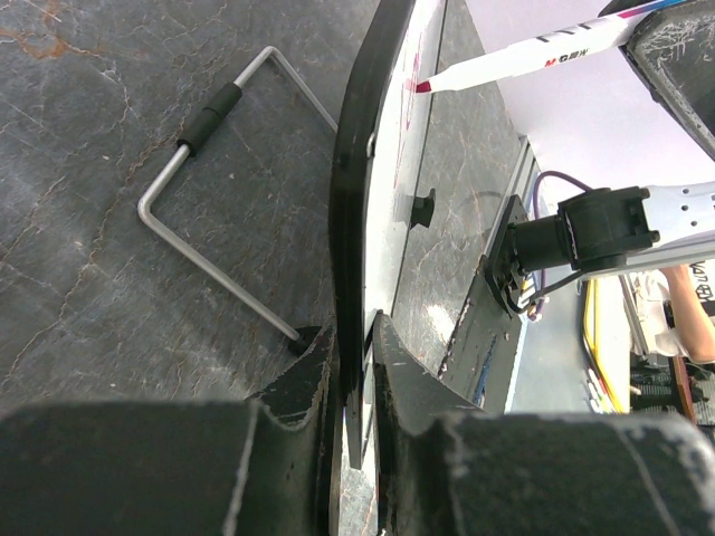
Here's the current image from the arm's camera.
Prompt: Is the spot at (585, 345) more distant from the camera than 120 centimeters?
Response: no

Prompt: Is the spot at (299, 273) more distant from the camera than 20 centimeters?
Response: yes

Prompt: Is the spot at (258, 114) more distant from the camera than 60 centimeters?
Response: no

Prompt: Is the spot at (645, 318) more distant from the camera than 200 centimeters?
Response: no

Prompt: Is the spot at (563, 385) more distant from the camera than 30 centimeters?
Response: yes

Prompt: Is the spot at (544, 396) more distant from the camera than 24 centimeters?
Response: yes

